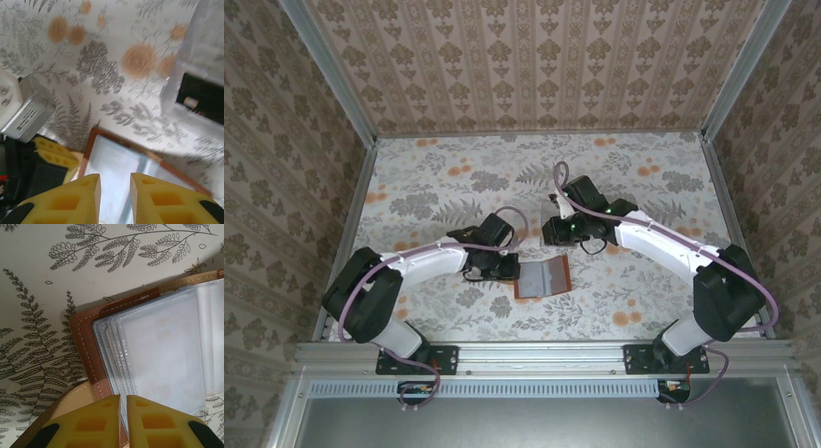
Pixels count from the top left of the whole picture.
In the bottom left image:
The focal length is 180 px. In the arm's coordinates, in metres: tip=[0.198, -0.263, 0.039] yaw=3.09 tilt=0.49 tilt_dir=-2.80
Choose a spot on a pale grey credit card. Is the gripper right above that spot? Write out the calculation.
Pale grey credit card: at (156, 359)
Going straight down, the gripper lands at: (110, 386)
Offset right in the picture ≈ 0.029 m
Offset up in the picture ≈ 0.013 m
Picture right, in the arm's axes = (cos(yaw), sin(yaw)) = (cos(3.09), sin(3.09)) = (-0.999, 0.052)
Picture up, in the arm's axes = (-sin(yaw), cos(yaw)) = (-0.052, -0.999)
Move = offset right × picture right + offset up × picture up = 0.029 × (-0.999, 0.052) + 0.013 × (-0.052, -0.999) = (-0.030, -0.011) m
Target = tip + move = (0.198, -0.263) + (-0.030, -0.011) = (0.168, -0.274) m
Length of the move = √((-0.030)² + (-0.011)²) = 0.032 m
Lined up (within 0.02 m)? 0.032 ≥ 0.02, so no
